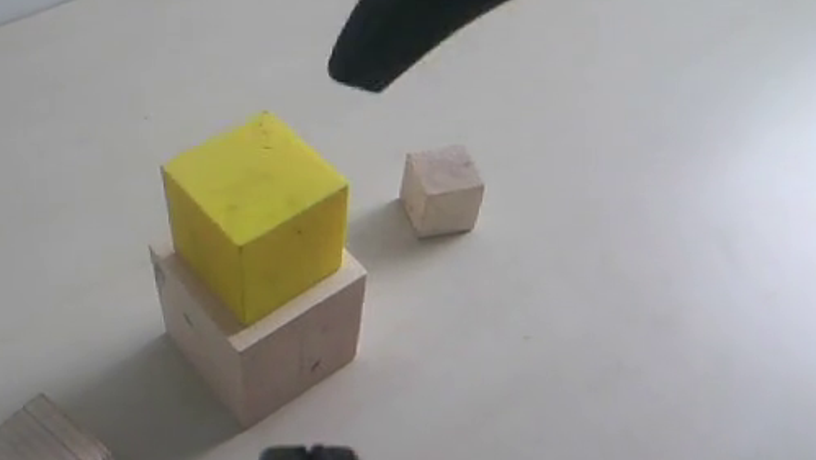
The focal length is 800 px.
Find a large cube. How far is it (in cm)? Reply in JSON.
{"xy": [257, 365], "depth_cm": 38.6}
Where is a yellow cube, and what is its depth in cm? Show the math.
Pixel: (257, 205)
Endpoints: (213, 139), (307, 287)
Size in the image = sqrt((307 - 213)**2 + (287 - 139)**2) = 175 px
Real size ~ 8.0 cm
Depth = focal length * real size / size in the image = 800 * 8.0 / 175 = 36.6 cm
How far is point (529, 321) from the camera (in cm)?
47.6
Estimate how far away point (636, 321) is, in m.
0.477
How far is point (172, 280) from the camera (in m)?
0.398
